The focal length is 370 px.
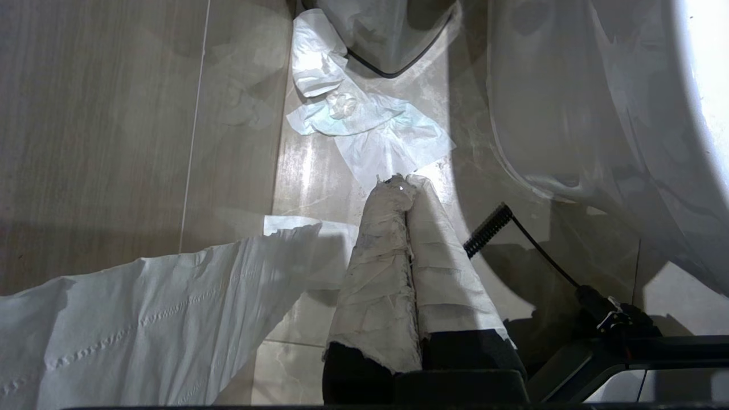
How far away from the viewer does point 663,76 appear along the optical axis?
0.680ft

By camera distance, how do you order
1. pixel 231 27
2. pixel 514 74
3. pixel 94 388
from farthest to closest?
pixel 514 74 > pixel 231 27 > pixel 94 388

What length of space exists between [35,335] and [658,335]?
21.00 inches

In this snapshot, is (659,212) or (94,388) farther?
(659,212)

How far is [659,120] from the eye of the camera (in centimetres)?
21.9

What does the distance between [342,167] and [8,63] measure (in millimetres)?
462

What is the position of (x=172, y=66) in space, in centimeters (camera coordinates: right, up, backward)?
(-15.4, 11.5, -29.0)

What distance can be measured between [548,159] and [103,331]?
20.73 inches

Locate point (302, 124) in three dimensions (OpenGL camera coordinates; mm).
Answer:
(-106, 144, -608)

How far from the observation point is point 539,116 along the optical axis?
0.481 metres

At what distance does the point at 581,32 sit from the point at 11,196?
405 millimetres

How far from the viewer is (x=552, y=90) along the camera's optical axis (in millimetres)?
436

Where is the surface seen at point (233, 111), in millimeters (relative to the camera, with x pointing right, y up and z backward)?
(-151, 114, -416)

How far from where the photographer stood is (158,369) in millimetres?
143

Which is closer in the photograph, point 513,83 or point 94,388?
point 94,388

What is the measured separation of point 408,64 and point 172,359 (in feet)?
1.835

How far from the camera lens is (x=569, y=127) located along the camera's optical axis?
418 millimetres

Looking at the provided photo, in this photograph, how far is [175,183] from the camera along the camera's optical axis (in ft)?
1.037

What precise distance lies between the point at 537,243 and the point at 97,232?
58.9 cm

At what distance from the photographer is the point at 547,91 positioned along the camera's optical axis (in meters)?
0.450

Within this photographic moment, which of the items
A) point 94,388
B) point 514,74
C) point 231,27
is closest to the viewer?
point 94,388

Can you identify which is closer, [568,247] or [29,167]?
[29,167]

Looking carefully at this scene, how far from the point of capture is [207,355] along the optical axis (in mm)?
190
